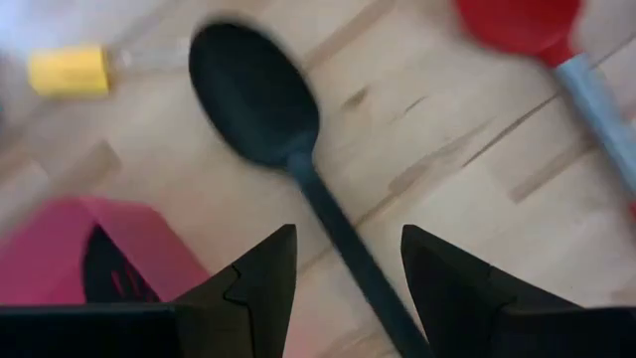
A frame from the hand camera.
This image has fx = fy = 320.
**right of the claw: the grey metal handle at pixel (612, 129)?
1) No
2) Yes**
2)

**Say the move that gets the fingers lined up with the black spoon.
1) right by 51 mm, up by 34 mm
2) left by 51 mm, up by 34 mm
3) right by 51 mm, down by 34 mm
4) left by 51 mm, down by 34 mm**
2)

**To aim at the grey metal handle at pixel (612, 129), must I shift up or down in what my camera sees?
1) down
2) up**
2)

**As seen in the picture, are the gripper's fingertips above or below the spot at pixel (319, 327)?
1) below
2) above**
2)

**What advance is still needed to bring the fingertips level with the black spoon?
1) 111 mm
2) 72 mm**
1)

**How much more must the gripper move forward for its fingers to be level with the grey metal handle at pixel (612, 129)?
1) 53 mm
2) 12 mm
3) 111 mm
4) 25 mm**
3)

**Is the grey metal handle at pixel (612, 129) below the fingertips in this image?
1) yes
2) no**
2)

